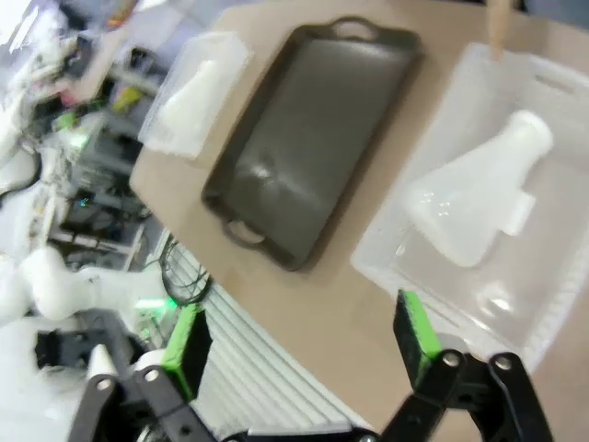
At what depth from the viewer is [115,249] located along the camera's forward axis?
2510 mm

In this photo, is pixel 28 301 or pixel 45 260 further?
pixel 45 260

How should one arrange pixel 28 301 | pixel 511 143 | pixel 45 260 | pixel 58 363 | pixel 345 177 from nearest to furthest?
pixel 511 143
pixel 345 177
pixel 28 301
pixel 45 260
pixel 58 363

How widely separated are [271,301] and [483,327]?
0.30 m

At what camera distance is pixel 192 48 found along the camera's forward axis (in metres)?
0.75

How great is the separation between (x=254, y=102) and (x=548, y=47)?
0.50m

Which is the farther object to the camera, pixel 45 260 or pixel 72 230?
pixel 72 230

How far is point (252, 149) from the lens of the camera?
591 mm

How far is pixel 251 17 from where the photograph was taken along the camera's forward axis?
2.380 ft

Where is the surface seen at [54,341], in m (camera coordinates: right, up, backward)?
(-2.063, -0.972, -2.222)

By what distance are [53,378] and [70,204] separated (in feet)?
4.91

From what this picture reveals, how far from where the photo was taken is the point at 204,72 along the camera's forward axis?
68.0 centimetres

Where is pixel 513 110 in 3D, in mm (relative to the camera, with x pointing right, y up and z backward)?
(265, 143, -328)

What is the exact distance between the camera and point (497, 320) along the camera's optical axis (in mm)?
305

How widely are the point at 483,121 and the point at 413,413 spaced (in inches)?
15.18

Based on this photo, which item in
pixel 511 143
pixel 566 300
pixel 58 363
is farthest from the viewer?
pixel 58 363

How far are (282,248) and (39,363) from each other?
2883 millimetres

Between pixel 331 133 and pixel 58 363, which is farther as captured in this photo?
pixel 58 363

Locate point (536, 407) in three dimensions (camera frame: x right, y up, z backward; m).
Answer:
(0.065, -0.049, -0.064)

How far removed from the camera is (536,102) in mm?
306

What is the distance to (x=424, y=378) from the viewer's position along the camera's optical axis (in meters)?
0.09

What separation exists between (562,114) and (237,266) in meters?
0.53

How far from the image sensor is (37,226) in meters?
1.99
